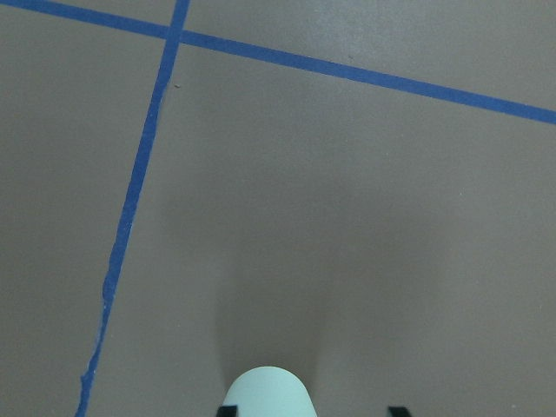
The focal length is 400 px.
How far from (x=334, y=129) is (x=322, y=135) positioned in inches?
0.41

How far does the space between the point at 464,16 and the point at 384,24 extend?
6.2 centimetres

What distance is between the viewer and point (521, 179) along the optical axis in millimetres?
298

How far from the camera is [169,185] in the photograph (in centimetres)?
29.4

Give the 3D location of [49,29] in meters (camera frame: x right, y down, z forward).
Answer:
(-0.172, -0.134, 0.300)

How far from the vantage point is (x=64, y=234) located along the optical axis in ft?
0.952

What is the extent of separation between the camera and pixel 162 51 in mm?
300

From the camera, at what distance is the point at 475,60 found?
303mm

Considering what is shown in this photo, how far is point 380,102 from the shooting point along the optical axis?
30.0 centimetres

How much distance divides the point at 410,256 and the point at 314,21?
0.190m

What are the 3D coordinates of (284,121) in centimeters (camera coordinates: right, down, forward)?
(0.5, -6.4, 29.8)

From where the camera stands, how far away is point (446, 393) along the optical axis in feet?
0.942

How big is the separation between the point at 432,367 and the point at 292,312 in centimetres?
10.8

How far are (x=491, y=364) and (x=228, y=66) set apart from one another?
0.292 meters

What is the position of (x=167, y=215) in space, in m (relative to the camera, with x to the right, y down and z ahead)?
(-0.081, 0.006, 0.292)

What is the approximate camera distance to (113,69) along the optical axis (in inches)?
11.75

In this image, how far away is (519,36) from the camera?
30.5 centimetres

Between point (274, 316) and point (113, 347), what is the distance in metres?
0.117
